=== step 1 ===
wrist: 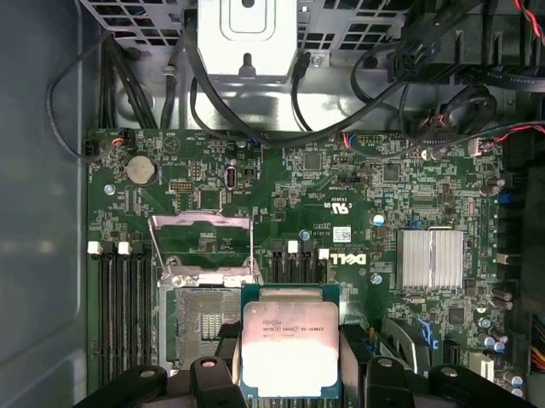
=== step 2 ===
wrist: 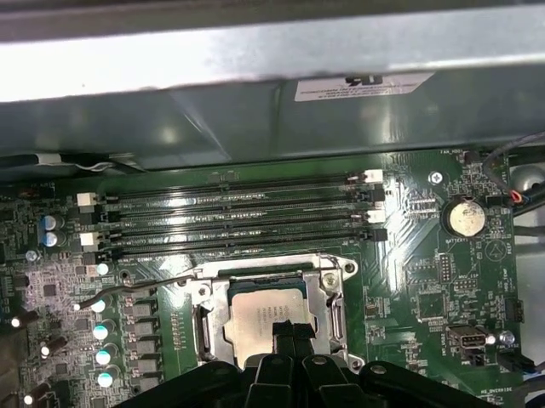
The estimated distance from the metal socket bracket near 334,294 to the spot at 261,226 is 56 mm.
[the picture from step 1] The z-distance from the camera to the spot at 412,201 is 250 mm.
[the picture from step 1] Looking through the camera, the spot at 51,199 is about 207 mm away.
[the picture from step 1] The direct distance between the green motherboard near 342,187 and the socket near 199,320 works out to 143 mm.
